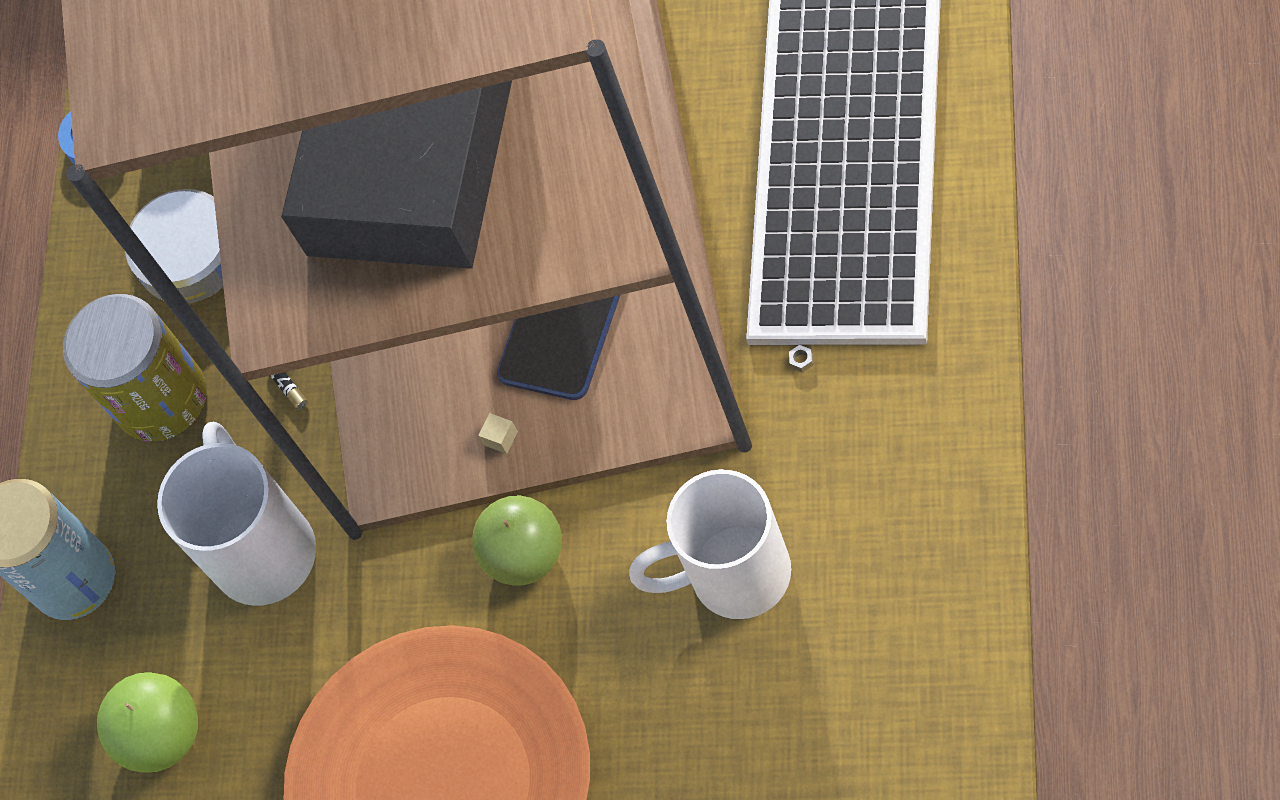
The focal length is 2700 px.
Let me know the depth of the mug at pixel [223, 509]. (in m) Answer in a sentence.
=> Its depth is about 2.0 meters.
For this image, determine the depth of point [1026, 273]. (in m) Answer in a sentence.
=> I'd estimate 3.0 meters.
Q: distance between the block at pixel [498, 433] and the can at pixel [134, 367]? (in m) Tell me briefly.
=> Looks like 0.3 meters.
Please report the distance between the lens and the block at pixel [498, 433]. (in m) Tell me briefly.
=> About 1.9 meters.
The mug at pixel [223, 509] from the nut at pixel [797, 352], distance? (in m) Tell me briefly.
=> Around 0.4 meters, point to point.
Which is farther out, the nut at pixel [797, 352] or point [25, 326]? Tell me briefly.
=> Point [25, 326], by depth.
